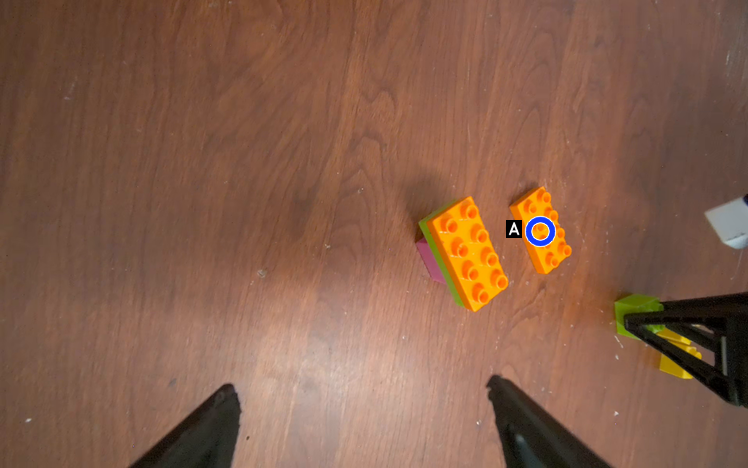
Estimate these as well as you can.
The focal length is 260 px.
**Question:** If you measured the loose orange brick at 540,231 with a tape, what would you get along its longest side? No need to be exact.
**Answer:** 64 mm

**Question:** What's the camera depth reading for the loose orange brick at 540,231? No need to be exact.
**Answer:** 215 mm

